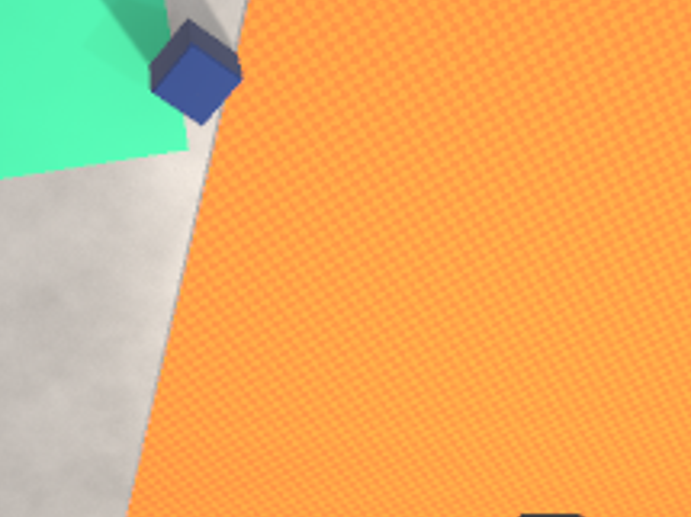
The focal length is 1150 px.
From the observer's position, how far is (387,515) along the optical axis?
1.572 meters

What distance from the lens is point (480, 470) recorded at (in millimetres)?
1551

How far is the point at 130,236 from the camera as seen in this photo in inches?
20.19

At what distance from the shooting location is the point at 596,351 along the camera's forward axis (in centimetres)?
146.5

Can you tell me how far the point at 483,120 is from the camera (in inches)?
49.33

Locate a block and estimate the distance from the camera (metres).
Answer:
(194,72), 0.445 metres
